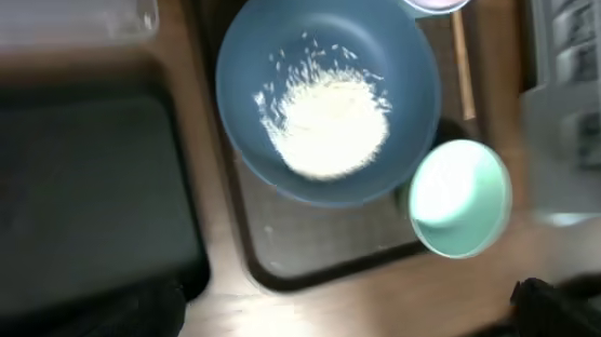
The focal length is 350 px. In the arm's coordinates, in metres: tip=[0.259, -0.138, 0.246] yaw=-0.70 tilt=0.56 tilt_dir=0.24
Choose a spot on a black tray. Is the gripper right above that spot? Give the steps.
Black tray: at (310, 245)
Where the gripper would land: (254, 203)
Error right in the image ≈ 0.055 m
Error up in the image ≈ -0.044 m
Image right, in the arm's axes = (cos(yaw), sin(yaw)) = (cos(-0.70), sin(-0.70)) = (0.765, -0.644)
Image up, in the arm's axes = (-sin(yaw), cos(yaw)) = (0.644, 0.765)
Move = error right × image right + error up × image up = 0.055 × (0.765, -0.644) + (-0.044) × (0.644, 0.765) = (0.014, -0.069) m
Target = tip + move = (0.259, -0.138) + (0.014, -0.069) = (0.273, -0.207) m
Length of the move = √(0.014² + (-0.069)²) = 0.070 m
Lined up (within 0.02 m)? 0.070 ≥ 0.02, so no
